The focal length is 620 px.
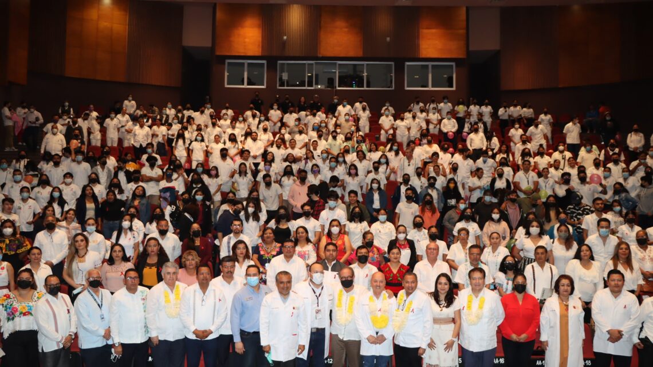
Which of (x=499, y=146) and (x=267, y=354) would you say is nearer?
(x=267, y=354)

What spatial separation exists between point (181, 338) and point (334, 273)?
2346 millimetres

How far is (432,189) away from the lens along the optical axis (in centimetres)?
1460

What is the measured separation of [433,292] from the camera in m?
8.85

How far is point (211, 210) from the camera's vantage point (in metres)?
13.9

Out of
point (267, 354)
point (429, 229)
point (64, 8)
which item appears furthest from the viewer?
point (64, 8)

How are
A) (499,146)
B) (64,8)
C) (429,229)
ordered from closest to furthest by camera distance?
(429,229)
(499,146)
(64,8)

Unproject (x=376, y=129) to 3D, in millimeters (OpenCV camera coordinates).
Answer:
(1926, -2092, 23688)

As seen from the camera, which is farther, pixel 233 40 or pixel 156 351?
pixel 233 40

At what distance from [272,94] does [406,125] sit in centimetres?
897

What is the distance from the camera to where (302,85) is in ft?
92.9

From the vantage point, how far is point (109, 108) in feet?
83.6

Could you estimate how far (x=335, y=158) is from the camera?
16234 millimetres

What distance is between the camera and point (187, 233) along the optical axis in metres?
11.8

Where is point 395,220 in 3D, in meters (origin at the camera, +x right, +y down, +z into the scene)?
(1.50, 0.81, 13.43)

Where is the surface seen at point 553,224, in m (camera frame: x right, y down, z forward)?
(4.64, 0.85, 12.63)

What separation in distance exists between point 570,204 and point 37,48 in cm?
2057

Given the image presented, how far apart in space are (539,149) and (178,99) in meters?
17.6

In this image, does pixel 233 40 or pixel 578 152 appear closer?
pixel 578 152

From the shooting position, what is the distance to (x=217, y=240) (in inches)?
467

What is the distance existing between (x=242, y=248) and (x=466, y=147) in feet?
34.5

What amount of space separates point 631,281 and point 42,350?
8.86 m

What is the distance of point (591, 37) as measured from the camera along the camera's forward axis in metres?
26.2
